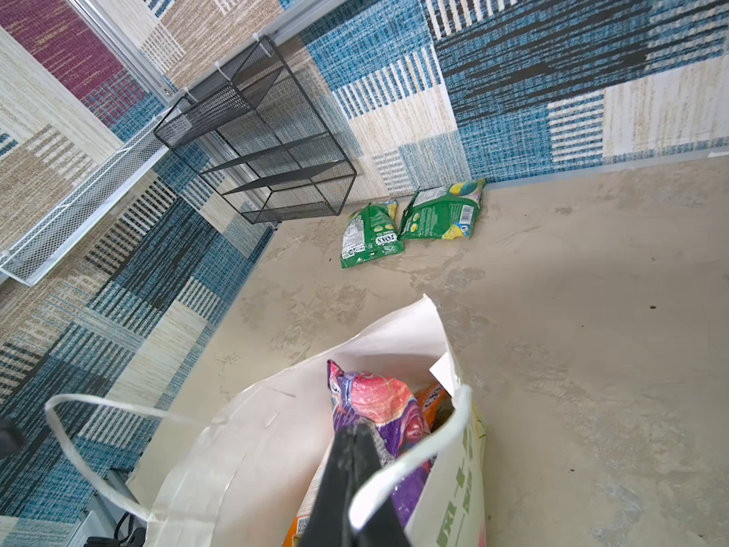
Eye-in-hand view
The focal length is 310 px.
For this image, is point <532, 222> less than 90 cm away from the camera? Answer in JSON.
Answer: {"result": true}
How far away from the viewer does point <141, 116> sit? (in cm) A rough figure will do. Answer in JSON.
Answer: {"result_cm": 72}
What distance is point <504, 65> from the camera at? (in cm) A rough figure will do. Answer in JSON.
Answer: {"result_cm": 48}
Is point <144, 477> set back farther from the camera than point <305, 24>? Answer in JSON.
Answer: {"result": true}
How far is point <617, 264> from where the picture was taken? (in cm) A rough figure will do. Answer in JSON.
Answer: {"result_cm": 41}
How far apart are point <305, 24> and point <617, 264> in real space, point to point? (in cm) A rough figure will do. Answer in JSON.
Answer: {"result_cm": 55}
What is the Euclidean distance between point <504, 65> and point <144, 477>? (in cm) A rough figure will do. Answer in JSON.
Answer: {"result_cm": 97}
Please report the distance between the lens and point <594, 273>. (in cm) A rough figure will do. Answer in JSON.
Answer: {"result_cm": 42}
